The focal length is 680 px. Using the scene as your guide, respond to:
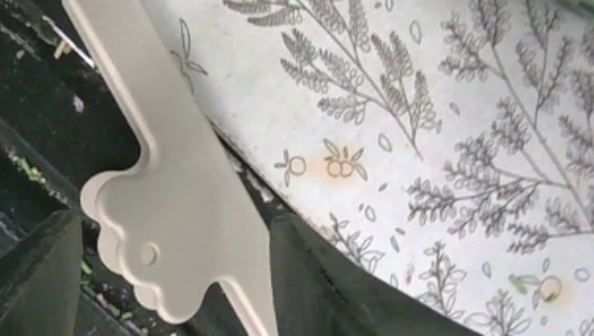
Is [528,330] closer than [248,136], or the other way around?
[248,136]

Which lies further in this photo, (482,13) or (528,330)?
(528,330)

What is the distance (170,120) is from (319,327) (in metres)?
0.106

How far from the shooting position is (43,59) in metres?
0.185

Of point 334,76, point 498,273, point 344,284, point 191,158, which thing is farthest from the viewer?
point 498,273

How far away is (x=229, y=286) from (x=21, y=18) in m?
0.099

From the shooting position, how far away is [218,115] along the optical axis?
20.7 cm

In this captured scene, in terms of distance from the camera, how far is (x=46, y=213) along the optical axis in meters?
0.190

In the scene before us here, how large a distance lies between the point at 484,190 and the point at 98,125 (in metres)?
0.133

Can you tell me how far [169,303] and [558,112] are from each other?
0.494 feet

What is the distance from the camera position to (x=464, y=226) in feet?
0.804

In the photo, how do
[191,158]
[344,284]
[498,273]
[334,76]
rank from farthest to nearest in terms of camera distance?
[498,273] > [334,76] > [191,158] > [344,284]

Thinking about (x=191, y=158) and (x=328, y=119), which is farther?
(x=328, y=119)

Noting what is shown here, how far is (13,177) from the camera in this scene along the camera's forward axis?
0.185 meters

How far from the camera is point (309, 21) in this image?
213 mm

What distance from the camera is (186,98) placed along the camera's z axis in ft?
0.639

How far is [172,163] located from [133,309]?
48 mm

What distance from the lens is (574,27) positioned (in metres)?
0.250

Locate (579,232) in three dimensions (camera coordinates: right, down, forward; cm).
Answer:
(9.8, 2.3, 26.3)

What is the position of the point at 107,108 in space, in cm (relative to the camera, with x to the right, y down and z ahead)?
(-5.6, -1.8, 19.4)

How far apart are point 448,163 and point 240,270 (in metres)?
0.082

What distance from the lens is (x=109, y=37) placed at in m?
0.181

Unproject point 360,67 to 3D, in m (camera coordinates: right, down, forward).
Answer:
(0.019, -0.032, 0.222)
